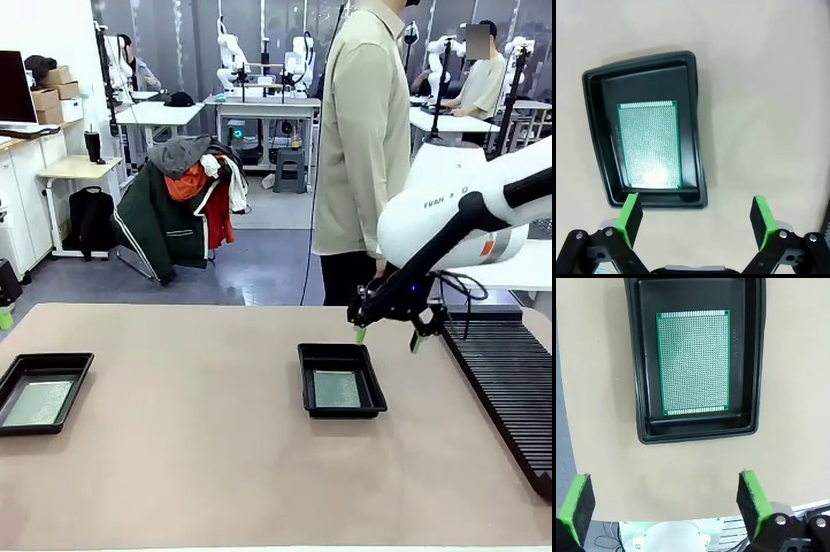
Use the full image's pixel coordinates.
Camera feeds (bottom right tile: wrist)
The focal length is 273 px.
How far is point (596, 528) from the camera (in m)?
1.57
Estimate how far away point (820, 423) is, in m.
0.35
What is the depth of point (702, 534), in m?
0.58
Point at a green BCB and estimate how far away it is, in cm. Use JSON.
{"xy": [696, 363], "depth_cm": 30.1}
